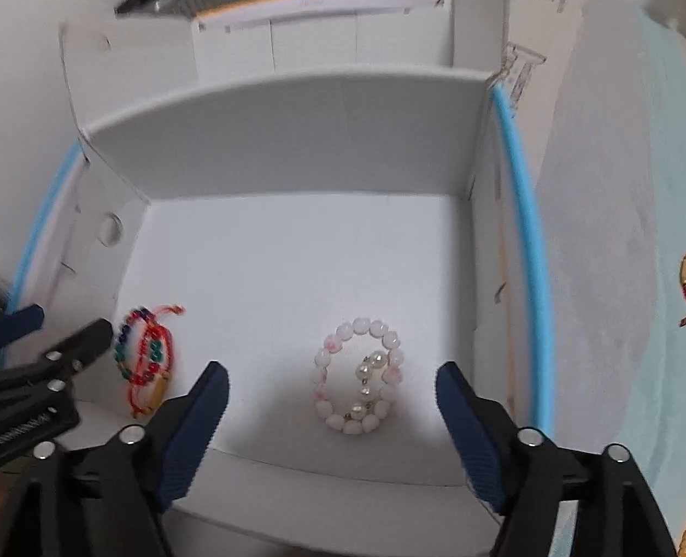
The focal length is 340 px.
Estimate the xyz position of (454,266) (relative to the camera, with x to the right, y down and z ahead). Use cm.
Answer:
(8.4, -0.9, 24.4)

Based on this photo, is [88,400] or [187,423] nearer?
[187,423]

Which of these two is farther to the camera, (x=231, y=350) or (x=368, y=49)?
(x=368, y=49)

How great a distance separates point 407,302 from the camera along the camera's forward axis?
0.785ft

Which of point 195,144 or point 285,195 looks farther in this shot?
point 285,195

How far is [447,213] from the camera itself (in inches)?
10.32

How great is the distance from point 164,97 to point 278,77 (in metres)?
0.10

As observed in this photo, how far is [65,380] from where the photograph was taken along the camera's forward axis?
0.10 metres

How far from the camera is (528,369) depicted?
0.11 metres

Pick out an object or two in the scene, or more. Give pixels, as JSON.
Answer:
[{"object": "pearl bracelet", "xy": [365, 374]}, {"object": "pink bead bracelet", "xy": [324, 358]}]

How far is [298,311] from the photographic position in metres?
0.25

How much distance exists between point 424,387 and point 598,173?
287mm

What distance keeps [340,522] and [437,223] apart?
220 millimetres

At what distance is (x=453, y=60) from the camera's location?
0.33 m

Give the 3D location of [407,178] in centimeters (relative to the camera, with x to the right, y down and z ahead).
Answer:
(5.2, -7.9, 25.7)

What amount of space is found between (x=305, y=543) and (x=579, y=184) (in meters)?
0.35

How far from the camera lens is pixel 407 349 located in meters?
0.23

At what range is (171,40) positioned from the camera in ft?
1.02
